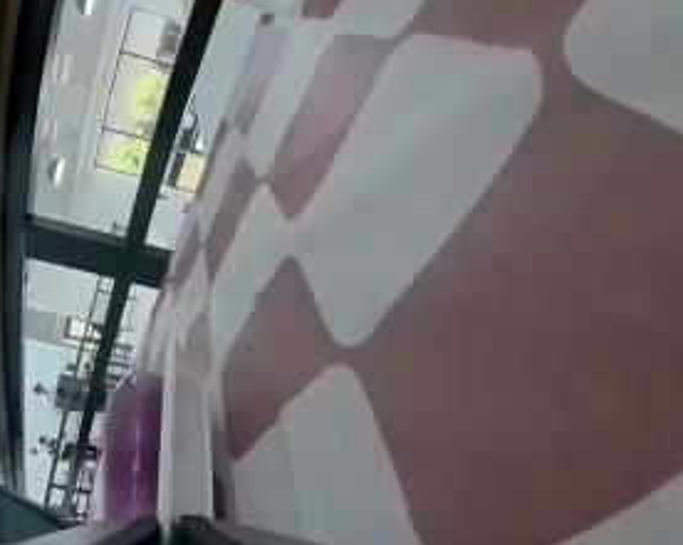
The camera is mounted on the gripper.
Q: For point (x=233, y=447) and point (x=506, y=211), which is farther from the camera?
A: Point (x=233, y=447).
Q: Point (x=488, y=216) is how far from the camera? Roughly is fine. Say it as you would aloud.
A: Four inches.
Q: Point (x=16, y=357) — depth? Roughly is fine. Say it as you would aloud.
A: Twenty-one inches.
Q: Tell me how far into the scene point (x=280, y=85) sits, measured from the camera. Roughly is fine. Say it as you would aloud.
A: Ten inches.
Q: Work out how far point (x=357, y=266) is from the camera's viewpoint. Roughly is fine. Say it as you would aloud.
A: Five inches.
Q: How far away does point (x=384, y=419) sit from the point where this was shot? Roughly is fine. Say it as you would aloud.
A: Four inches.
